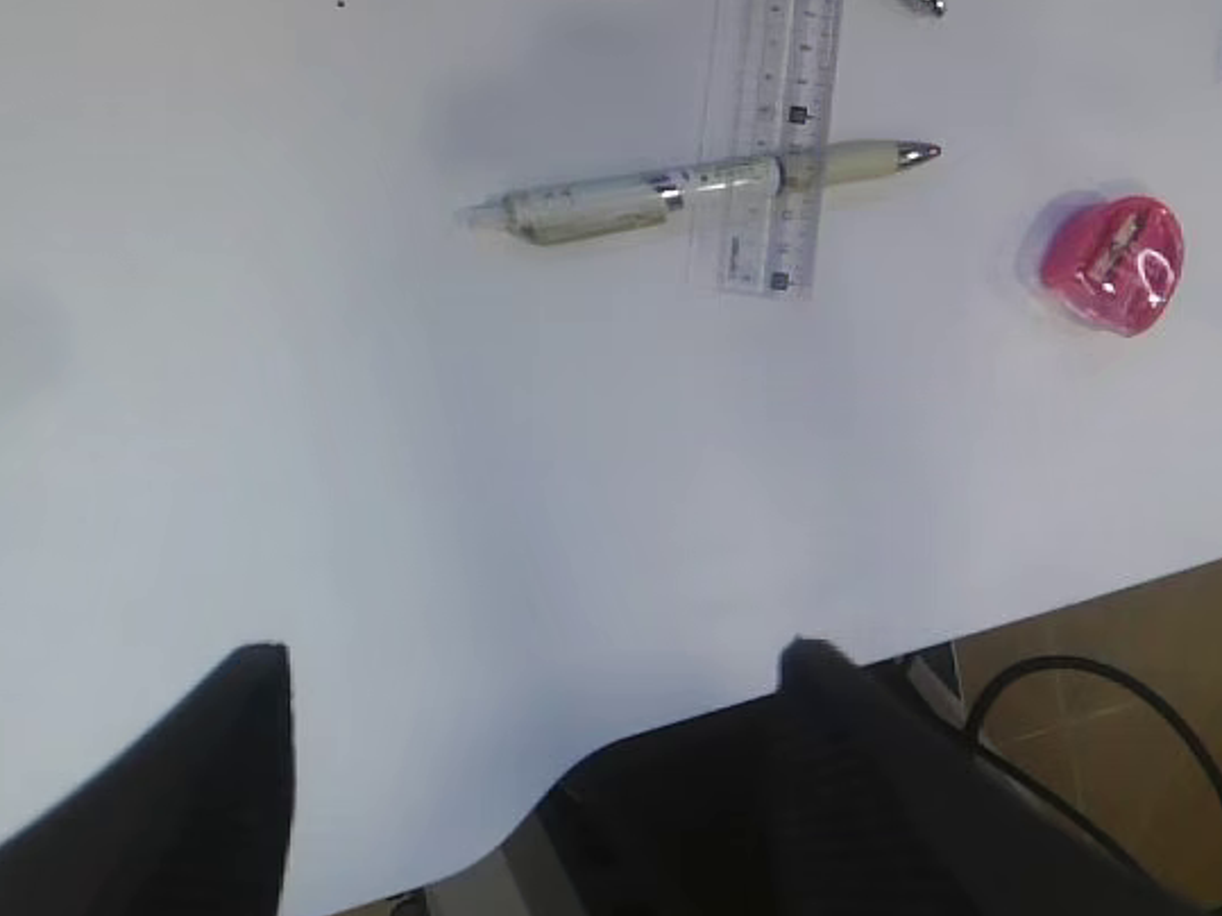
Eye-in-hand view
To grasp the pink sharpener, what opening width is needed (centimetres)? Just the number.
4.0
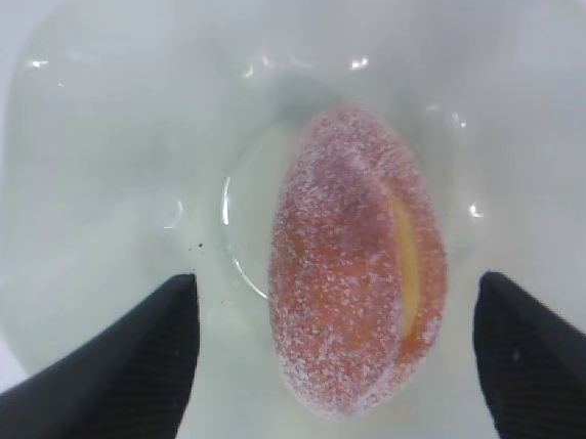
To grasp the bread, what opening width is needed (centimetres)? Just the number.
6.2
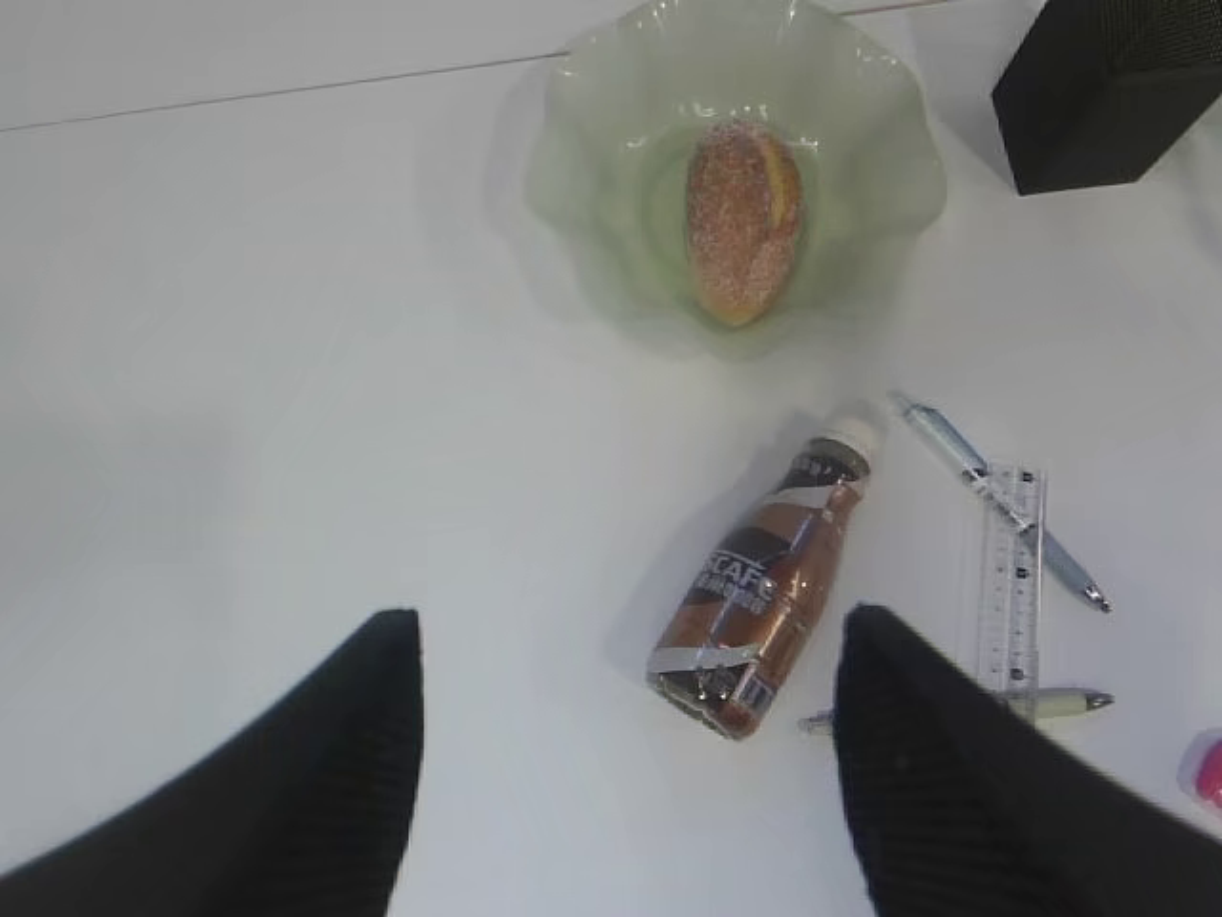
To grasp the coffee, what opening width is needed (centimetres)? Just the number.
5.7
